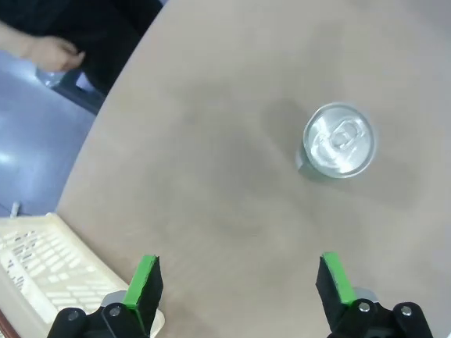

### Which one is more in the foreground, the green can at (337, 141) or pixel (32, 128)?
the green can at (337, 141)

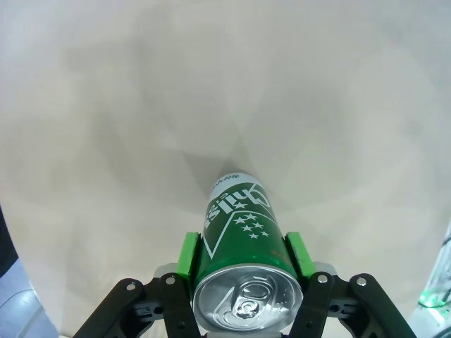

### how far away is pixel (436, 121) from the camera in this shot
20.7 cm

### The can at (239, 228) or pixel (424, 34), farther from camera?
pixel (424, 34)

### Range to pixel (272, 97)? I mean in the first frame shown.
33.3 cm

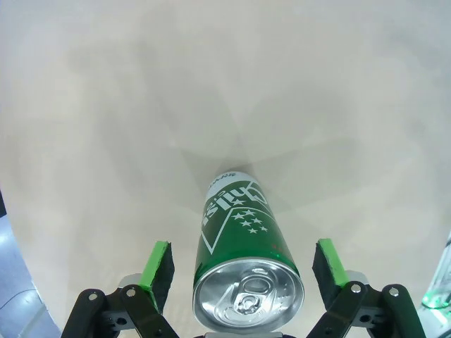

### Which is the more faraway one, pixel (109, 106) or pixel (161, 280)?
pixel (109, 106)

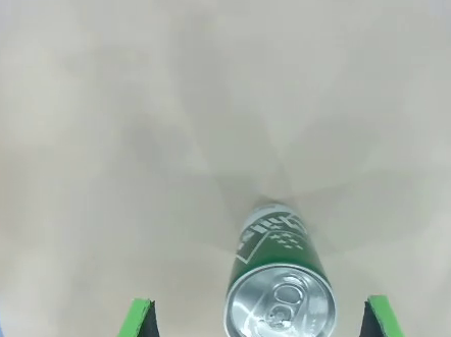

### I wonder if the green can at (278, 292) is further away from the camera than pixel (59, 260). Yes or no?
no

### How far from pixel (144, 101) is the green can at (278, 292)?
19.4 cm

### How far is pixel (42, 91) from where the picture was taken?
30.2 cm

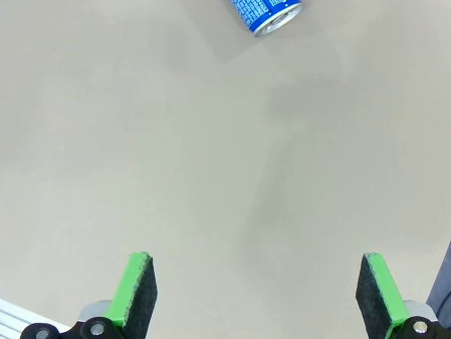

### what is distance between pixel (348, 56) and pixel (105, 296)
35.0 cm

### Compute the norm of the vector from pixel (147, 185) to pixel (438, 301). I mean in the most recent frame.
143.2 cm

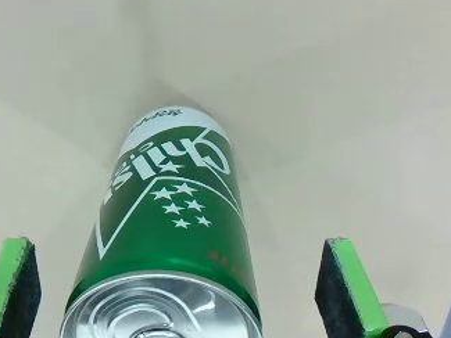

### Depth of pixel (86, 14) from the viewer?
21.2 cm

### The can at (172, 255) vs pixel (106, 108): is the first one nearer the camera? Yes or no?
yes

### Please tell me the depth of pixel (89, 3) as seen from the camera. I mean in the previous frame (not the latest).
32.3 cm

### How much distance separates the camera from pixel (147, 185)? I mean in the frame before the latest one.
34.5 cm

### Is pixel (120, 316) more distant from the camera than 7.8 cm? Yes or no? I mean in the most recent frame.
yes

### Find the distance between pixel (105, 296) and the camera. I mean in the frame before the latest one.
36.3 cm

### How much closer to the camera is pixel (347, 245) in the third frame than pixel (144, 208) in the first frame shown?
11.5 cm

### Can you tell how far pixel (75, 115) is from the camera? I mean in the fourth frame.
29.9 cm

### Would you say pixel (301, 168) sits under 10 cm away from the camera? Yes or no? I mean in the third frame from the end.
no

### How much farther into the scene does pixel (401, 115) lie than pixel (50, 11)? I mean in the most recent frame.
3.3 cm

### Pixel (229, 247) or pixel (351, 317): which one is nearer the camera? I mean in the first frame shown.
pixel (351, 317)

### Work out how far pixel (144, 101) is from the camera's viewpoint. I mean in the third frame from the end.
28.9 cm

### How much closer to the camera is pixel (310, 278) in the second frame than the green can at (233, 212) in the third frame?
3.7 cm

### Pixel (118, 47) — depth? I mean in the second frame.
19.5 cm

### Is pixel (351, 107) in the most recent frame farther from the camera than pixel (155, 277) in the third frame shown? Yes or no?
yes

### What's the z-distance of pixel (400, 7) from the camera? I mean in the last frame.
22.1 cm

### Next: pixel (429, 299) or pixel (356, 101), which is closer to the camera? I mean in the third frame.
pixel (356, 101)

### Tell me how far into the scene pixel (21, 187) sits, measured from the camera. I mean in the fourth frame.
31.5 cm

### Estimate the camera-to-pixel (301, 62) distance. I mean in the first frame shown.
32.8 cm

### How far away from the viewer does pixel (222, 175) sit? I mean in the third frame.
21.4 cm

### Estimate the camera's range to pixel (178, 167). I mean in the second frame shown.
22.6 cm

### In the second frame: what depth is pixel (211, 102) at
20.9 cm

